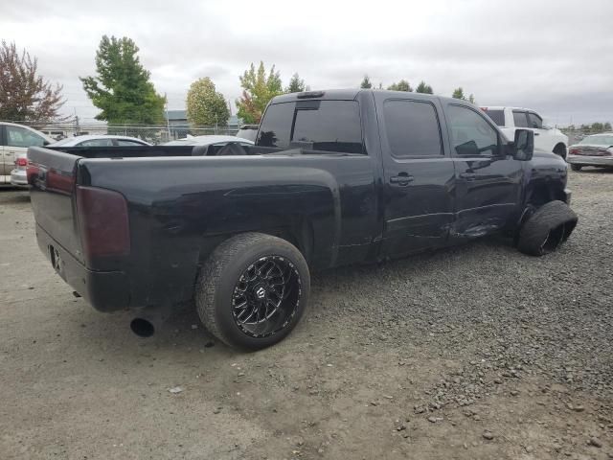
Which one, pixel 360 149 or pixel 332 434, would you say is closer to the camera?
pixel 332 434

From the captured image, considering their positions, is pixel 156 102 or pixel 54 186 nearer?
pixel 54 186

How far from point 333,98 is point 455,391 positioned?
8.80 ft

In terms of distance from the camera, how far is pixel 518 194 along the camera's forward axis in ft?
17.2

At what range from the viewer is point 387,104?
13.6 feet

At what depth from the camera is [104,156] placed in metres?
4.17

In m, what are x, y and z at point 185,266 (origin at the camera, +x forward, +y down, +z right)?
(2.98, 0.24, -0.78)

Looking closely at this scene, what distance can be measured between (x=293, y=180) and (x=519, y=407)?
6.59ft

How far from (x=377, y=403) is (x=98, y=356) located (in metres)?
1.98

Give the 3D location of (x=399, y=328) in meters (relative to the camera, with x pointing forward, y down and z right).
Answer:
(3.64, 0.77, 0.73)

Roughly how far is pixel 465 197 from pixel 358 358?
2207 mm

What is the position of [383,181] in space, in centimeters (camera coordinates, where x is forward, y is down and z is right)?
(390, -41, 65)

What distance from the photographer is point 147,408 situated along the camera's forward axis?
268 cm

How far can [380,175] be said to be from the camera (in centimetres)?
388

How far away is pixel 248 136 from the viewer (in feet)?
42.2

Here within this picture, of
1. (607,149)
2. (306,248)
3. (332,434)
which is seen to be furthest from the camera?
(607,149)

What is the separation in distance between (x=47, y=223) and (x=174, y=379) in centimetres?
149

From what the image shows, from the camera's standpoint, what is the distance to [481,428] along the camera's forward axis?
245 cm

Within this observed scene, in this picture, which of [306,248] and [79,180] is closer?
[79,180]

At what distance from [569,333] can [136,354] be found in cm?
318

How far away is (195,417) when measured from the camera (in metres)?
2.60

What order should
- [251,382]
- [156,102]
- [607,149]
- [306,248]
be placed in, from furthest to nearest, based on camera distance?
[156,102] → [607,149] → [306,248] → [251,382]

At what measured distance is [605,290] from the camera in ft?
13.9
